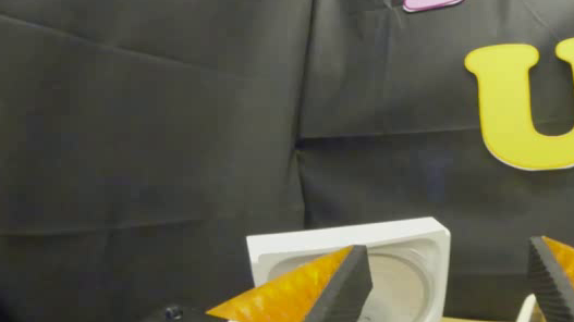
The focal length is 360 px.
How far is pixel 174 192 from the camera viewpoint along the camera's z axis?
31.92 inches

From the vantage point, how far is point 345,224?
978 millimetres

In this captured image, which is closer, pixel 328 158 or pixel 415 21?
pixel 415 21

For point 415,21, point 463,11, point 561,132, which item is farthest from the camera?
point 415,21

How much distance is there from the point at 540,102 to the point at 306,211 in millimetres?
754

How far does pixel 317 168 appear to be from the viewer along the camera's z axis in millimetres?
1046

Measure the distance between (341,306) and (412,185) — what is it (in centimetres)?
76.6

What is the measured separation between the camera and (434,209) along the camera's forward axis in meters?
0.79

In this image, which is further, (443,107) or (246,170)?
(246,170)

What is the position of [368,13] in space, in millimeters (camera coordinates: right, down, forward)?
(229, -517, 970)

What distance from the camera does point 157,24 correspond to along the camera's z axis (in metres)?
0.74

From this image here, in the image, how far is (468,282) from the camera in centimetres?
74.0

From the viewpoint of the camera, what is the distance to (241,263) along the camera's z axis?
94.0cm

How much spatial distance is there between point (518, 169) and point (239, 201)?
716mm

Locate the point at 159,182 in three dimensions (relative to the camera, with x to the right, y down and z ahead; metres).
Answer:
(-0.305, 0.067, 0.781)

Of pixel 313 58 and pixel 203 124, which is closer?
pixel 203 124

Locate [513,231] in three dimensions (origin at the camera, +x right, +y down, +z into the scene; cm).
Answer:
(48.2, 20.6, 65.3)

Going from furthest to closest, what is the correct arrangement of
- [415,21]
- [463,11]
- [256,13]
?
[256,13], [415,21], [463,11]

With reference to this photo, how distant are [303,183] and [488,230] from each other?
0.57 meters

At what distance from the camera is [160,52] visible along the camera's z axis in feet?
2.49

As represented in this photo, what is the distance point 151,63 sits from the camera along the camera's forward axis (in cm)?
74.3

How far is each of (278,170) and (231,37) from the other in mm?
452

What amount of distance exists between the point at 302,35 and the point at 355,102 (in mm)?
386
